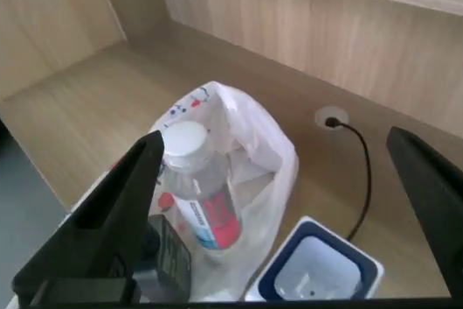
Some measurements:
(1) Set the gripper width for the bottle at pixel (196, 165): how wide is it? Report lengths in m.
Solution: 0.051 m
